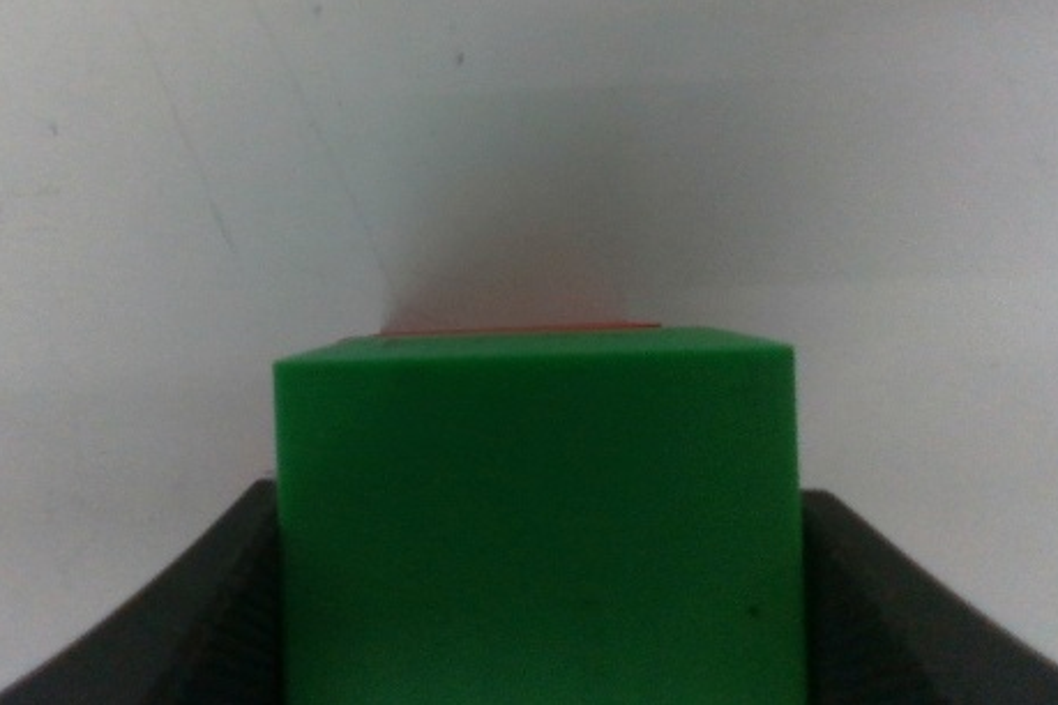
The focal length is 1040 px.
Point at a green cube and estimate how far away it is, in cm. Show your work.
Pixel: (545, 505)
Edge pixels: (284, 532), (797, 518)
Apparent size = √((797 − 284)² + (532 − 518)²) = 513 px
Real size ≈ 5.3 cm
Depth = focal length × real size / apparent size = 1040 × 5.3 / 513 = 10.7 cm
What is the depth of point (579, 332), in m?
0.195
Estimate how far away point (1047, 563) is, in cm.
20.6
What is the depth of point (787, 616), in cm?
10.6
